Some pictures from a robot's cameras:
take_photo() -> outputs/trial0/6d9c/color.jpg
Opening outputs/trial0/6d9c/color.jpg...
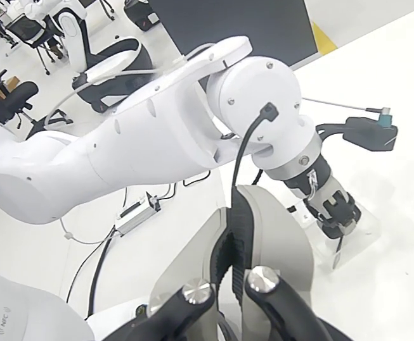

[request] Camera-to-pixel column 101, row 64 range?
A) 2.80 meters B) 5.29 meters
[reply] A) 2.80 meters
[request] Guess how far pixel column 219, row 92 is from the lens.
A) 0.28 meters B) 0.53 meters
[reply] A) 0.28 meters
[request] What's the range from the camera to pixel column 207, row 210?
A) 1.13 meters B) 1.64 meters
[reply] B) 1.64 meters
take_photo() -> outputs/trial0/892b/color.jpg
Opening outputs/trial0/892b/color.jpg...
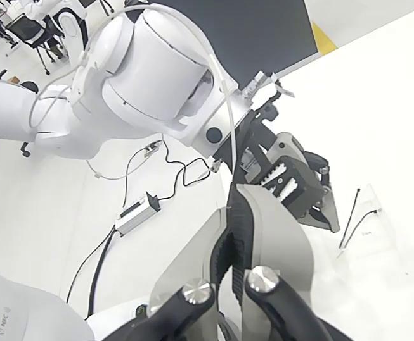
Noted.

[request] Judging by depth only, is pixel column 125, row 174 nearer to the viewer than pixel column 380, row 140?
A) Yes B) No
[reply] B) No
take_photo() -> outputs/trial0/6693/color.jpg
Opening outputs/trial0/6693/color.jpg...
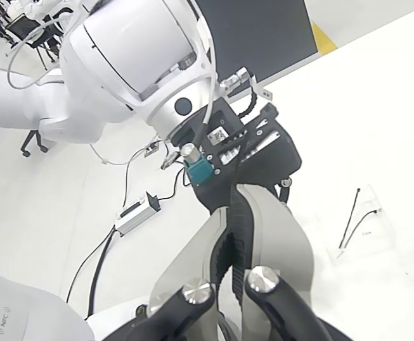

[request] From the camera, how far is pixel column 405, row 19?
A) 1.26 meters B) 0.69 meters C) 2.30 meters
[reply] B) 0.69 meters
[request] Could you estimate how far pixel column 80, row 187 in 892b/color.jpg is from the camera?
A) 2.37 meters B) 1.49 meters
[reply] A) 2.37 meters
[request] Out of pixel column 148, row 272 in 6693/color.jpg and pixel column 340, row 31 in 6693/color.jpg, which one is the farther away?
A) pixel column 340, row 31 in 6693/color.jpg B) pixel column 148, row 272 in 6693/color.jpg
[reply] A) pixel column 340, row 31 in 6693/color.jpg
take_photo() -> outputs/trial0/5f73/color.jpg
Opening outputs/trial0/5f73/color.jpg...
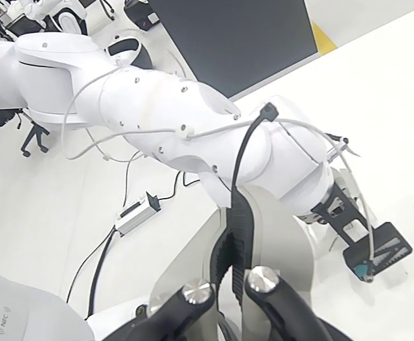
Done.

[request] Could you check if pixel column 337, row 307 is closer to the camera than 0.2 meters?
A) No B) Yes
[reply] A) No
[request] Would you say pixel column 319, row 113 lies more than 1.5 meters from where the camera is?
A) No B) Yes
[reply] A) No
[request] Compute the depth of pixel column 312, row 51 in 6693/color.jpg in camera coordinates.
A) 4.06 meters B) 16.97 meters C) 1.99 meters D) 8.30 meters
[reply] C) 1.99 meters
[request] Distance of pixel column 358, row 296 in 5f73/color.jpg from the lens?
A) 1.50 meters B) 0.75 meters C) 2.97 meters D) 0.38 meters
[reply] D) 0.38 meters
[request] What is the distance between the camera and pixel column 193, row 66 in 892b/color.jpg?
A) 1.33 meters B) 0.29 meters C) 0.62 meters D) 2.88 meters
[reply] B) 0.29 meters
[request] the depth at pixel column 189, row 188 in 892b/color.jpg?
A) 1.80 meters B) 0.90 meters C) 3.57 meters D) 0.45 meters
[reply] A) 1.80 meters
